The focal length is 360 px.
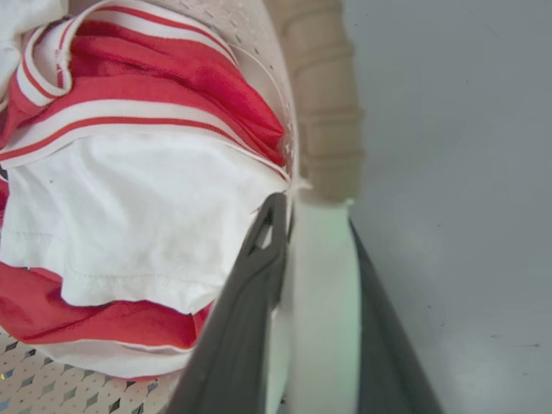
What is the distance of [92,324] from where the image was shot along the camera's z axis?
197mm

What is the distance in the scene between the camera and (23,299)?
0.200 m

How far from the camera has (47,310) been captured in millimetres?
199

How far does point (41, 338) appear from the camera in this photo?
0.203 meters
